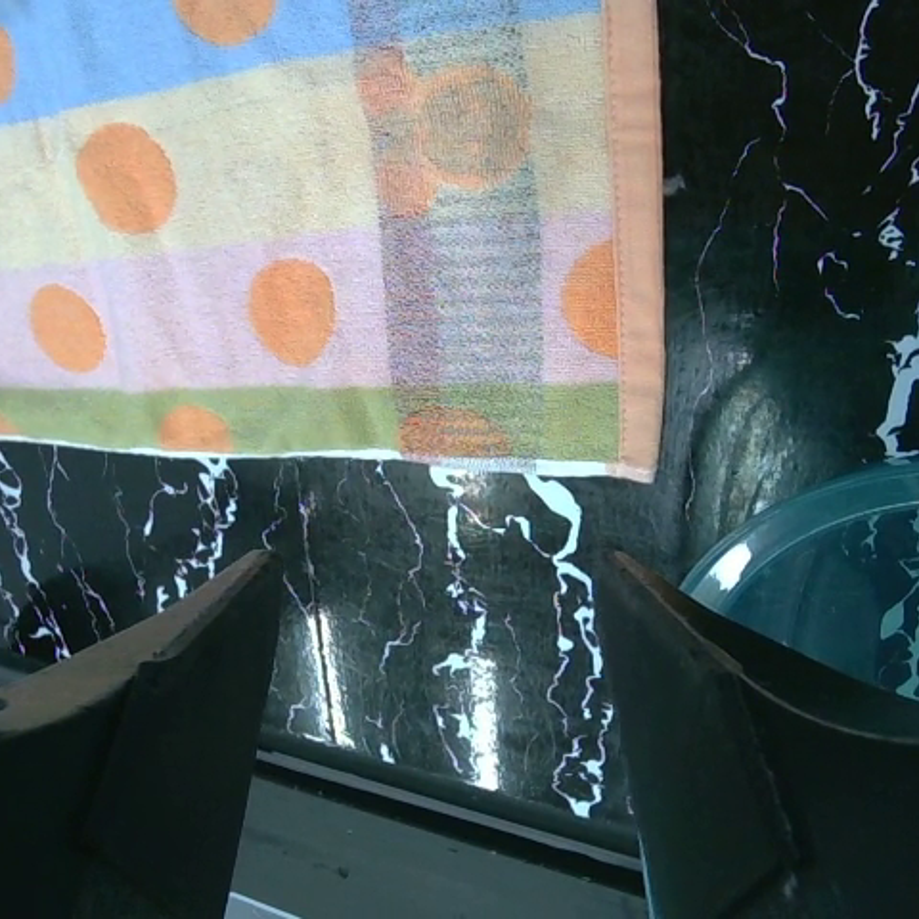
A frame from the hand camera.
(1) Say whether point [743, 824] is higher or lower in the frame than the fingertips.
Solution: lower
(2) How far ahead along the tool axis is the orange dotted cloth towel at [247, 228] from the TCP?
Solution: 18.5 cm
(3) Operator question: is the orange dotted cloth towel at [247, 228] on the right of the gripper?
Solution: no
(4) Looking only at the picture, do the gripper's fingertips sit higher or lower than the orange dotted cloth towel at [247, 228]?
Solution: lower
